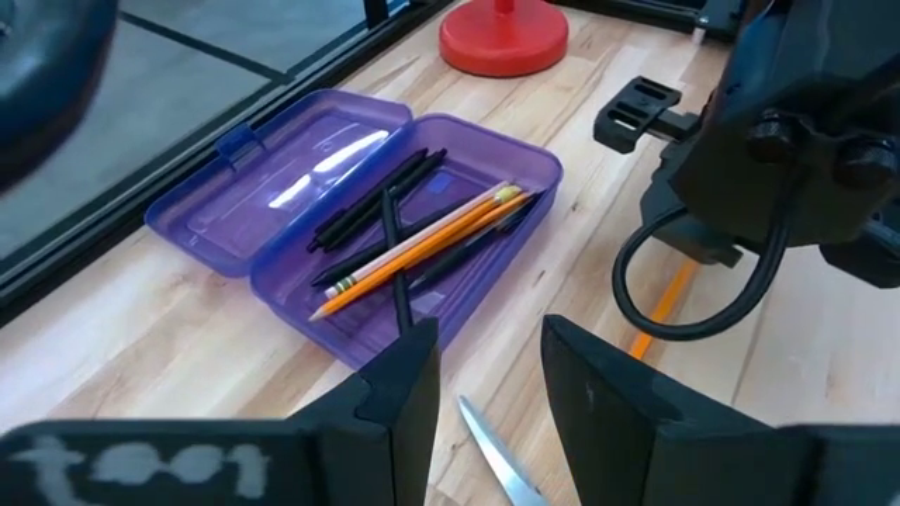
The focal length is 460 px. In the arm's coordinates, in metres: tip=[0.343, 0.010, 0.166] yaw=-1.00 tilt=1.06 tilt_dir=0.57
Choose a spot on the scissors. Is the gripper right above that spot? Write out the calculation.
Scissors: pixel (516, 479)
Going straight down, the gripper lands at: (475, 505)
Offset right in the image ≈ 0.022 m
Offset up in the image ≈ 0.012 m
Image right, in the arm's axes = (cos(yaw), sin(yaw)) = (cos(-1.00), sin(-1.00)) = (0.540, -0.841)
Image up, in the arm's axes = (-sin(yaw), cos(yaw)) = (0.841, 0.540)
Move = offset right × image right + offset up × image up = 0.022 × (0.540, -0.841) + 0.012 × (0.841, 0.540) = (0.022, -0.012) m
New position = tip + move = (0.343, 0.010) + (0.022, -0.012) = (0.365, -0.002) m
Length of the move = √(0.022² + (-0.012)²) = 0.025 m
Lined up (within 0.02 m)? 0.025 ≥ 0.02, so no
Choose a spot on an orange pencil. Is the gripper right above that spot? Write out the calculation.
Orange pencil: pixel (416, 253)
Going straight down, the gripper lands at: (475, 505)
Offset right in the image ≈ -0.038 m
Offset up in the image ≈ 0.155 m
Image right, in the arm's axes = (cos(yaw), sin(yaw)) = (cos(-1.00), sin(-1.00)) = (0.540, -0.841)
Image up, in the arm's axes = (-sin(yaw), cos(yaw)) = (0.841, 0.540)
Move = offset right × image right + offset up × image up = -0.038 × (0.540, -0.841) + 0.155 × (0.841, 0.540) = (0.110, 0.116) m
New position = tip + move = (0.343, 0.010) + (0.110, 0.116) = (0.453, 0.126) m
Length of the move = √(0.110² + 0.116²) = 0.160 m
Lined up (within 0.02 m)? 0.160 ≥ 0.02, so no
